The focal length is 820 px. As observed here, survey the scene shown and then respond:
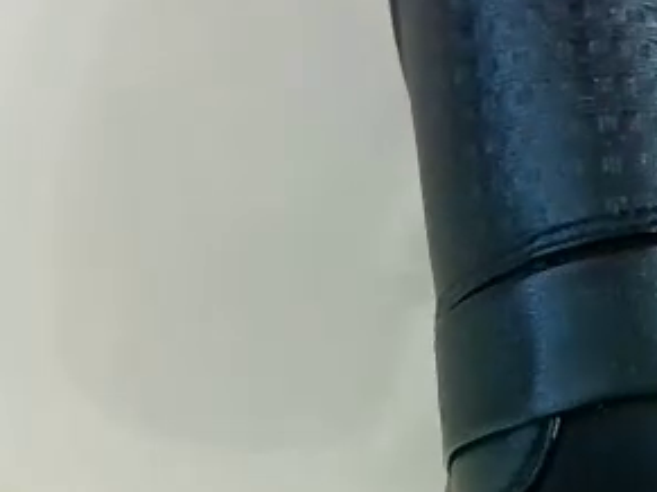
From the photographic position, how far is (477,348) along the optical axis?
10.8 cm

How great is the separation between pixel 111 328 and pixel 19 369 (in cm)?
5.0

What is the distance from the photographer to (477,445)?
107 millimetres

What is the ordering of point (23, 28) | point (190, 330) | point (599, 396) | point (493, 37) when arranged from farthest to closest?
point (190, 330)
point (23, 28)
point (493, 37)
point (599, 396)

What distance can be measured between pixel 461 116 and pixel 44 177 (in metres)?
0.212

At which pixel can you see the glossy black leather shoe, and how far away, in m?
(615, 138), 0.110 m

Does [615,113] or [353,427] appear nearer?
[615,113]

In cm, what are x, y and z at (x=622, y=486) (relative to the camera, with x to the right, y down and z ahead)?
(3.6, 3.0, 9.4)

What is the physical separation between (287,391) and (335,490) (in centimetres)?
4.8

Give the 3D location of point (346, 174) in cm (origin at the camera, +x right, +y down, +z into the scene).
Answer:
(0.6, -2.4, 27.5)

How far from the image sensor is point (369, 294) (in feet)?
0.946

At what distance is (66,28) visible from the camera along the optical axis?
27.3 centimetres

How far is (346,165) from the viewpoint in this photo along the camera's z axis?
0.274 m

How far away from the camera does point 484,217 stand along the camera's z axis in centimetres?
11.4

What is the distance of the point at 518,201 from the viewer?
11.3 cm

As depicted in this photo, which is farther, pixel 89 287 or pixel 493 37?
pixel 89 287

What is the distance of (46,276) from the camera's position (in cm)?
30.6
